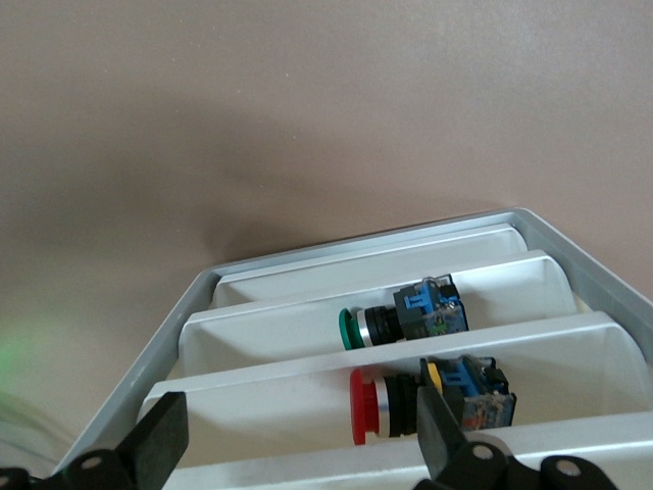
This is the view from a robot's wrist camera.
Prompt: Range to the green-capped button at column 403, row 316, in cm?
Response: 23.8 cm

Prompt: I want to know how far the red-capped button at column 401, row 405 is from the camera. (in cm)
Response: 18.4 cm

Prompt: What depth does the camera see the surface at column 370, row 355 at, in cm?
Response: 20.4 cm

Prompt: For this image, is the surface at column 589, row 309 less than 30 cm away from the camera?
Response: Yes

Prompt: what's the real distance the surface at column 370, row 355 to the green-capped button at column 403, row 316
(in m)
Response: 0.044 m

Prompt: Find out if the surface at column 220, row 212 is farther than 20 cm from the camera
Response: Yes

